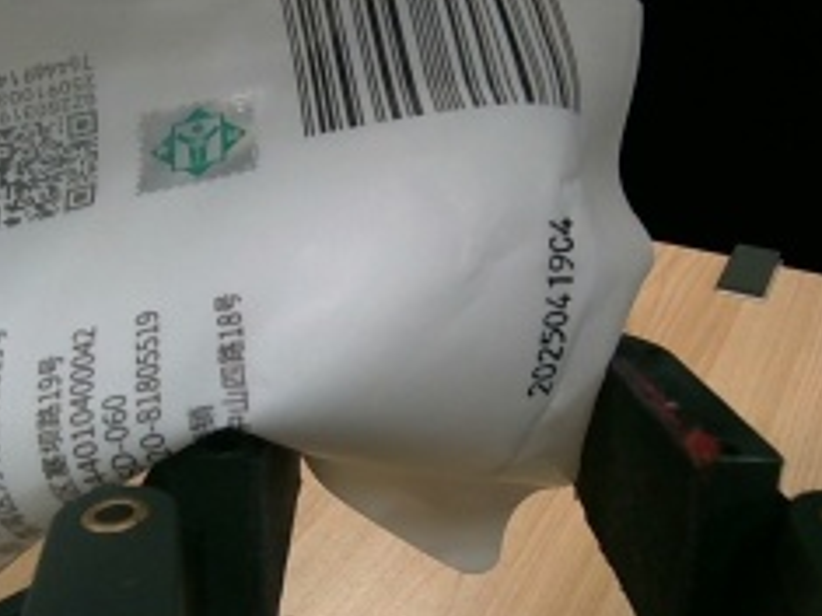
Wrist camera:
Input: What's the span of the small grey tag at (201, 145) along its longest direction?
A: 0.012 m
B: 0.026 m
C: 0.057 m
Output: A
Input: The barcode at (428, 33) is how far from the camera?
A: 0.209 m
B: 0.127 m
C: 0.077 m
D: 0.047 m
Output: C
